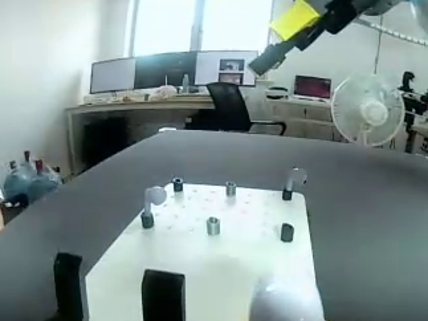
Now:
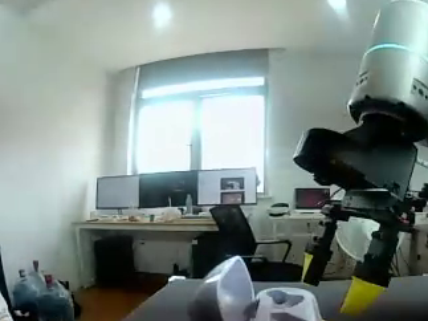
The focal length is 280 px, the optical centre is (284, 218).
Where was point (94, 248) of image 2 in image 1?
[86, 132]
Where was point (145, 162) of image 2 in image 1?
[142, 45]
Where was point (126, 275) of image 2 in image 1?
hidden
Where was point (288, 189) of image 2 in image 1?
[288, 75]
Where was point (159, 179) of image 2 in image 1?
[156, 61]
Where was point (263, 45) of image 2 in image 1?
out of view
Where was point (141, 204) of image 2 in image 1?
[136, 86]
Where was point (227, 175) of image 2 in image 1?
[226, 57]
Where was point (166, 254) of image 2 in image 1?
hidden
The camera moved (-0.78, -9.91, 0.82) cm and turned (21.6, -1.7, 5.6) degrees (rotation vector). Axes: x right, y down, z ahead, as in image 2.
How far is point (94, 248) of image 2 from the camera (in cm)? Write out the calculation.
Same point in image 1: (86, 132)
Lens distortion: too large to triangulate
Estimated depth ≈ 254.0 cm
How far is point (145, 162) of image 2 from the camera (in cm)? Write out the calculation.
Same point in image 1: (142, 45)
Lens distortion: too large to triangulate
Estimated depth ≈ 291.8 cm
